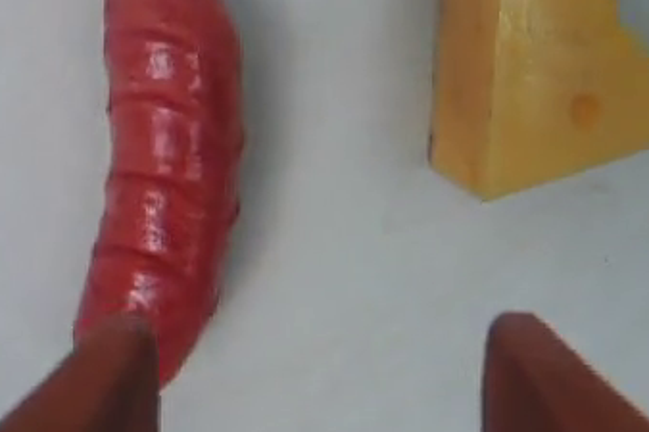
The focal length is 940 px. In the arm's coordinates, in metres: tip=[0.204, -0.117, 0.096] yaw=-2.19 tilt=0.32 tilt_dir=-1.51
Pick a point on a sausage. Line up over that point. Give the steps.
Sausage: at (169, 35)
Going straight down, the gripper lands at: (229, 244)
Error right in the image ≈ -0.010 m
Error up in the image ≈ 0.042 m
Image right, in the arm's axes = (cos(yaw), sin(yaw)) = (cos(-2.19), sin(-2.19)) = (-0.580, -0.814)
Image up, in the arm's axes = (-sin(yaw), cos(yaw)) = (0.814, -0.580)
Move = error right × image right + error up × image up = -0.010 × (-0.580, -0.814) + 0.042 × (0.814, -0.580) = (0.040, -0.016) m
Target = tip + move = (0.204, -0.117) + (0.040, -0.016) = (0.244, -0.133) m
Length of the move = √(0.040² + (-0.016)²) = 0.043 m
Lined up before the move (within 0.02 m)? 0.043 ≥ 0.02, so no
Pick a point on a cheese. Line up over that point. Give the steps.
Cheese: at (550, 93)
Going straight down, the gripper lands at: (229, 244)
Error right in the image ≈ 0.065 m
Error up in the image ≈ 0.029 m
Image right, in the arm's axes = (cos(yaw), sin(yaw)) = (cos(-2.19), sin(-2.19)) = (-0.580, -0.814)
Image up, in the arm's axes = (-sin(yaw), cos(yaw)) = (0.814, -0.580)
Move = error right × image right + error up × image up = 0.065 × (-0.580, -0.814) + 0.029 × (0.814, -0.580) = (-0.014, -0.070) m
Target = tip + move = (0.204, -0.117) + (-0.014, -0.070) = (0.190, -0.187) m
Length of the move = √((-0.014)² + (-0.070)²) = 0.071 m
Lined up before the move (within 0.02 m)? 0.071 ≥ 0.02, so no
